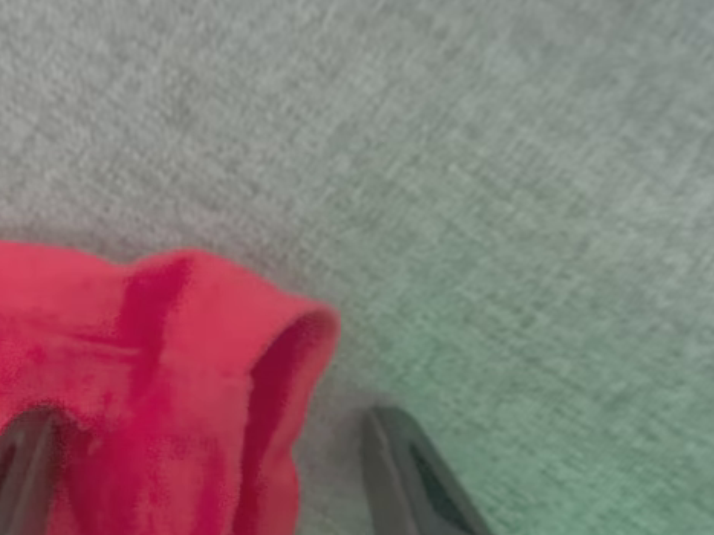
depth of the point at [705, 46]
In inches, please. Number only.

4.4

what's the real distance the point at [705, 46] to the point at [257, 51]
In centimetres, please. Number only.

5.9

